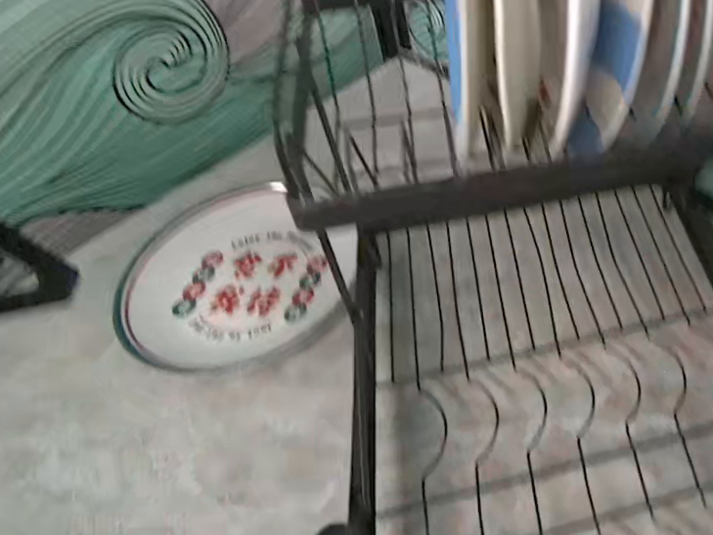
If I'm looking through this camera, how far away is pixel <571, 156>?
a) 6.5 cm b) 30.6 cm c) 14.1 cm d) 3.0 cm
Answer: b
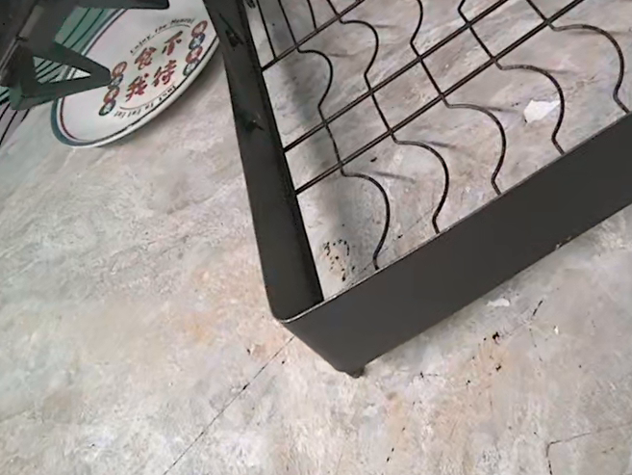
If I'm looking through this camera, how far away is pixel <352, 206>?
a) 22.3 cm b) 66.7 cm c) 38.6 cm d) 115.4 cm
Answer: c
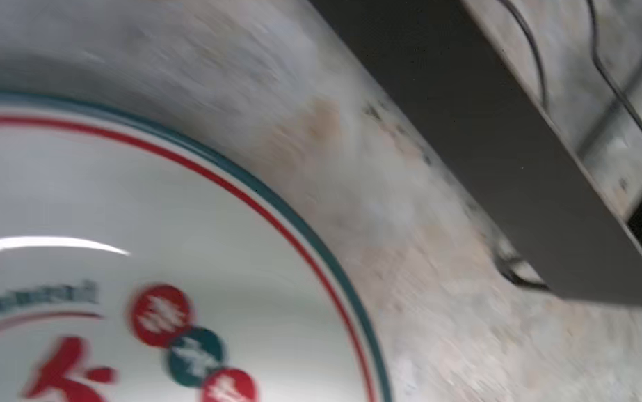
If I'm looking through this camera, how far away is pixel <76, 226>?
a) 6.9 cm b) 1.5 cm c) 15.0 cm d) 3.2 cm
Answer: c
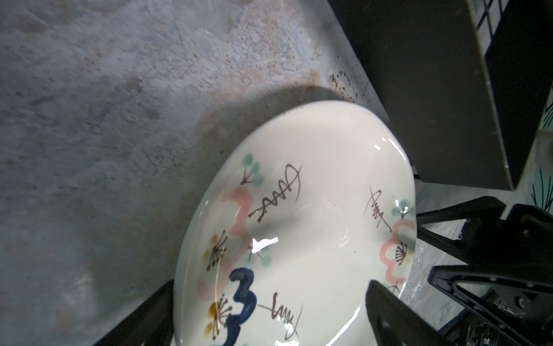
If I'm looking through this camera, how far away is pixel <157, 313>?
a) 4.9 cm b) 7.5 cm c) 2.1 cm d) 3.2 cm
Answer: b
